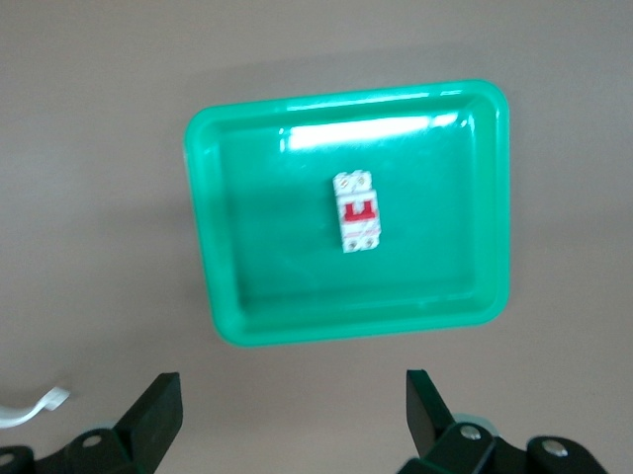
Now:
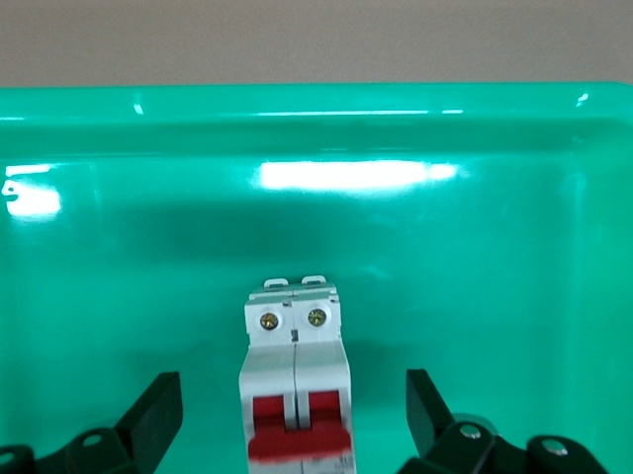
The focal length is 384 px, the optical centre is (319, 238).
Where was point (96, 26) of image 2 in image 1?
[258, 70]
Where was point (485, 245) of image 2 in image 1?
[432, 154]
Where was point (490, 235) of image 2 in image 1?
[433, 149]
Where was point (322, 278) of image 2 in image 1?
[361, 170]
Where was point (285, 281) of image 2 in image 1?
[346, 173]
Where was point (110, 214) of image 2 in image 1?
[267, 152]
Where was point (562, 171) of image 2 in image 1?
[464, 117]
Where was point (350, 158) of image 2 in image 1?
[369, 119]
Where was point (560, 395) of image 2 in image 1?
[470, 221]
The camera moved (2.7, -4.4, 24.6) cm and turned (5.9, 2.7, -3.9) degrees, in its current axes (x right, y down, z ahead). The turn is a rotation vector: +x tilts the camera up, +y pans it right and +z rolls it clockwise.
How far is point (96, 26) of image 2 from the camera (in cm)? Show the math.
Same point in image 1: (258, 70)
Lens distortion: small
With the camera's turn undone = (258, 70) rotated by (-5.9, -2.7, 3.9) degrees = (252, 110)
Shift in x = 252 − 96 = 156 px
Pixels from centre = 252 − 319 = -67 px
Depth = (focal length × move right − pixels from centre × move ahead) / shift = (384 × 2.7 − (-67) × 24.6) / 156 = (1036.8 − (-1648.2)) / 156 = 2685 / 156 = 17.2 cm
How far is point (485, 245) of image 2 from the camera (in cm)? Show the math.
Same point in image 1: (432, 154)
Lens distortion: small
With the camera's turn undone = (432, 154) rotated by (-5.9, -2.7, 3.9) degrees = (415, 202)
Shift in x = 415 − 485 = -70 px
Pixels from centre = 415 − 319 = 96 px
Depth = (focal length × move right − pixels from centre × move ahead) / shift = (384 × 2.7 − 96 × 24.6) / (-70) = (1036.8 − 2361.6) / (-70) = -1324.8 / (-70) = 18.9 cm
